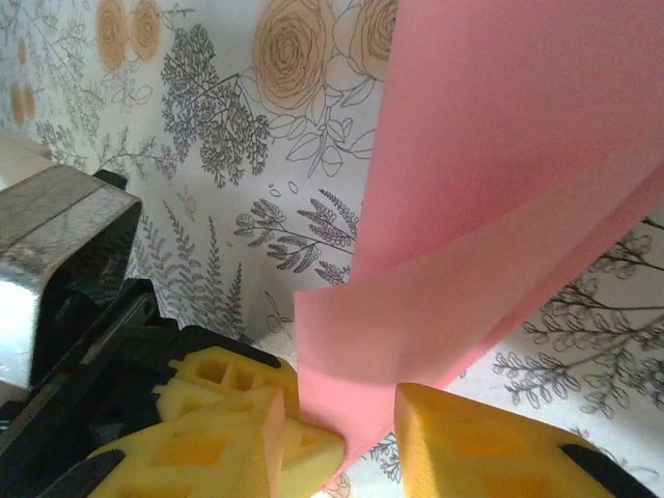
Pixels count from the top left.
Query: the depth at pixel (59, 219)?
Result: 0.092 m
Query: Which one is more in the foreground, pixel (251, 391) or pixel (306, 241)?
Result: pixel (251, 391)
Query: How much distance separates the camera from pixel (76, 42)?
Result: 0.256 m
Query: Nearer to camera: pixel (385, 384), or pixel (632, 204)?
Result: pixel (632, 204)
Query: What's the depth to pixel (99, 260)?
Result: 0.106 m
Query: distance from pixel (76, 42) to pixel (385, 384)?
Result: 0.285 m
